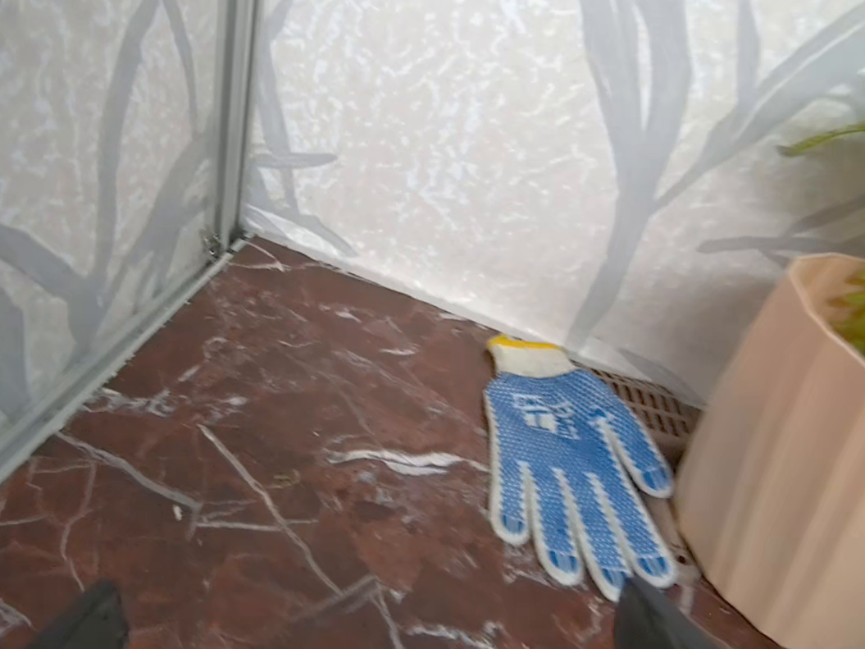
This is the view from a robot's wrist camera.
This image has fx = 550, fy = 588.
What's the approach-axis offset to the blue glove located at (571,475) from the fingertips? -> 25 centimeters
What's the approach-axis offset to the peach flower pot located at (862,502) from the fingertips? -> 14 centimeters
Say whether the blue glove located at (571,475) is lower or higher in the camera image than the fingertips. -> higher
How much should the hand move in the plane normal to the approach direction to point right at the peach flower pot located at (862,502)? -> right by 25 centimeters, down by 13 centimeters
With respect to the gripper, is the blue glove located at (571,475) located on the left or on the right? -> right
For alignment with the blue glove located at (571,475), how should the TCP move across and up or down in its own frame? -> right by 15 centimeters, down by 21 centimeters
